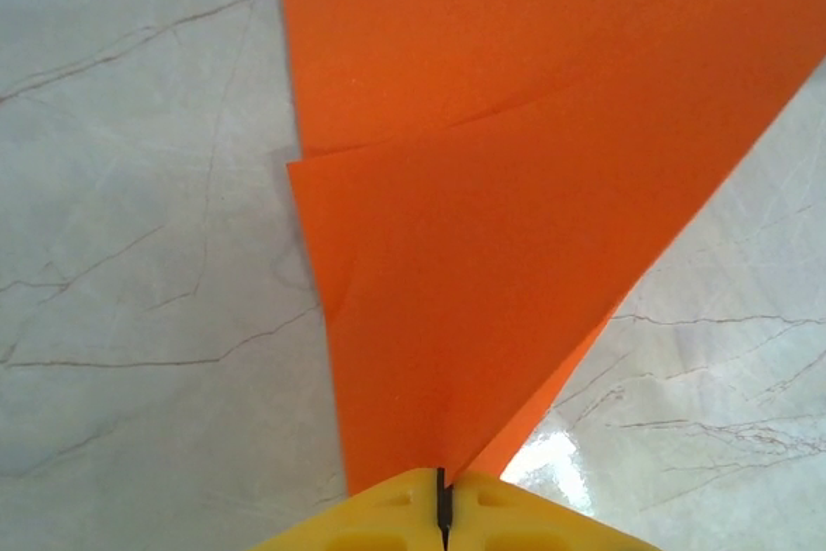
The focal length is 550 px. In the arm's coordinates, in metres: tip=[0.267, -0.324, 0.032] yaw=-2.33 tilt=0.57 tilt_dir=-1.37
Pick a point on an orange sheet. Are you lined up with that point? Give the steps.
Orange sheet: pixel (523, 118)
Going straight down, the gripper lands at: (421, 477)
Error right in the picture ≈ 0.022 m
Error up in the picture ≈ 0.070 m
Picture right, in the arm's axes = (cos(yaw), sin(yaw)) = (cos(-2.33), sin(-2.33)) = (-0.688, -0.725)
Picture up, in the arm's axes = (-sin(yaw), cos(yaw)) = (0.725, -0.688)
Move = error right × picture right + error up × picture up = 0.022 × (-0.688, -0.725) + 0.070 × (0.725, -0.688) = (0.036, -0.064) m
Goal = tip + move = (0.267, -0.324) + (0.036, -0.064) = (0.303, -0.388) m
Distance to move = √(0.036² + (-0.064)²) = 0.073 m
Lined up (within 0.02 m)? 0.073 ≥ 0.02, so no
